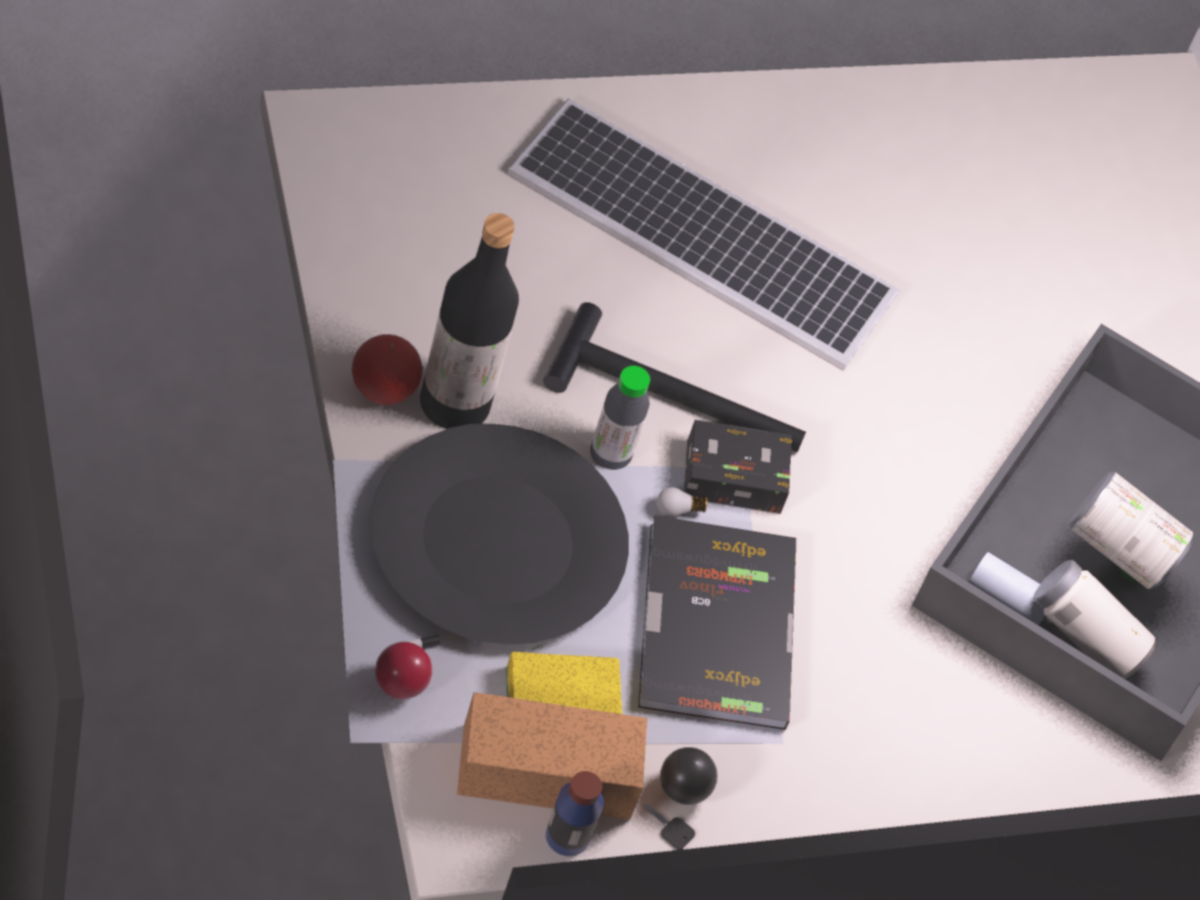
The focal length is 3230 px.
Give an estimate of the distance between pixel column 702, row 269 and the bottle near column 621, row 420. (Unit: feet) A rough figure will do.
about 1 ft
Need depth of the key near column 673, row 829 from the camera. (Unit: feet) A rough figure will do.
about 10 ft
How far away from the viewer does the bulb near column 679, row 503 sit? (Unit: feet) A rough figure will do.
about 11 ft
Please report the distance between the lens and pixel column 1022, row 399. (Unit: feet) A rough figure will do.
about 12 ft
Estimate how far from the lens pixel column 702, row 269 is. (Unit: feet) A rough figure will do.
about 12 ft
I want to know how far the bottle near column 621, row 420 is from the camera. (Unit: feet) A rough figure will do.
about 11 ft
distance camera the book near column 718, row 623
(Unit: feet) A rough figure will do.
about 11 ft
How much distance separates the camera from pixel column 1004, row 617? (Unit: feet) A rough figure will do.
about 11 ft
